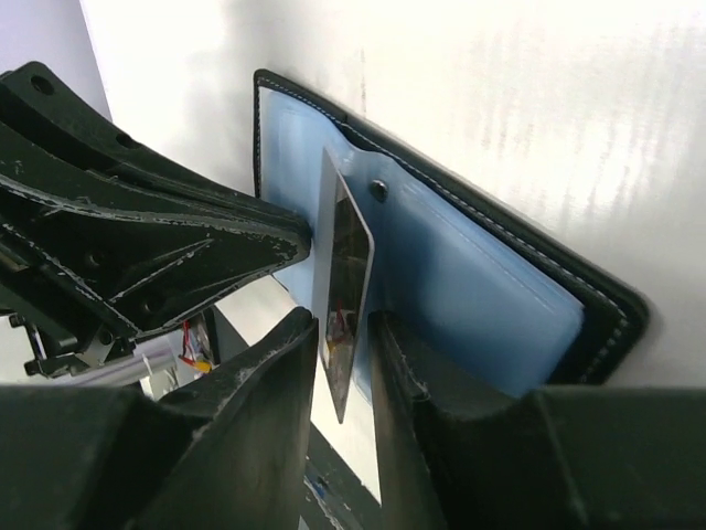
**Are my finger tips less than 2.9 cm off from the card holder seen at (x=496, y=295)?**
nope

